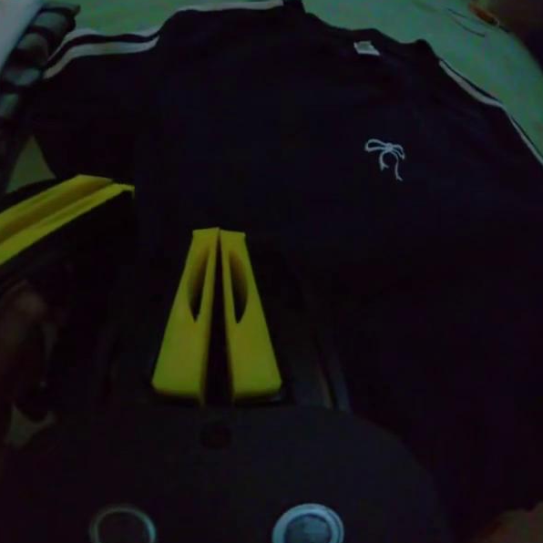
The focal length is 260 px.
[request] Which is closest to the camera between the surface at (303,26) and the surface at (20,170)?
[reply] the surface at (20,170)
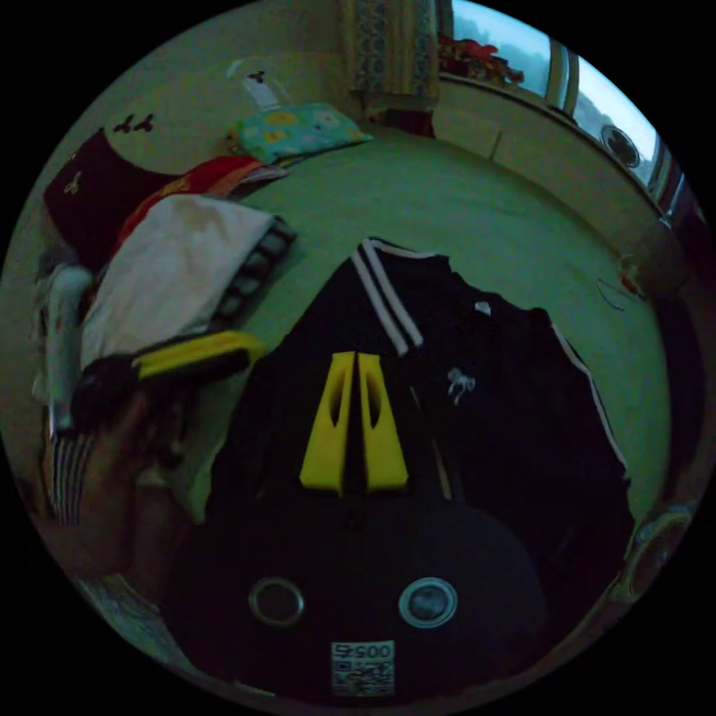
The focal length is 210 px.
[request] Which is closest to the camera between the surface at (449,183) and the surface at (388,200)?
[reply] the surface at (388,200)
